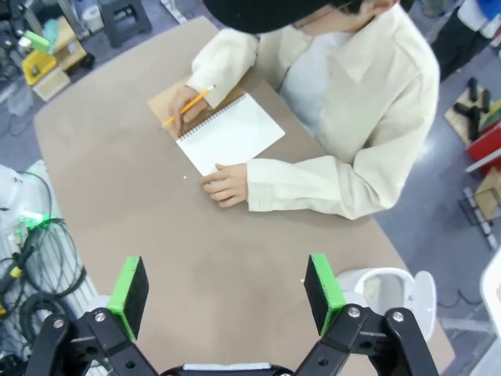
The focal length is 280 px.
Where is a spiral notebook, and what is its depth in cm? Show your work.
Location: (239, 131)
Edges: (193, 163), (264, 111)
Span in the image = √((264 − 193)² + (163 − 111)²) = 88 px
True span ≈ 20.5 cm
Distance = focal length × true span / span in the image = 280 × 20.5 / 88 = 65.2 cm
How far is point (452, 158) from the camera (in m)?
1.645
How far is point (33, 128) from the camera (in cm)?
151.4
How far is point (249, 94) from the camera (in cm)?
66.1
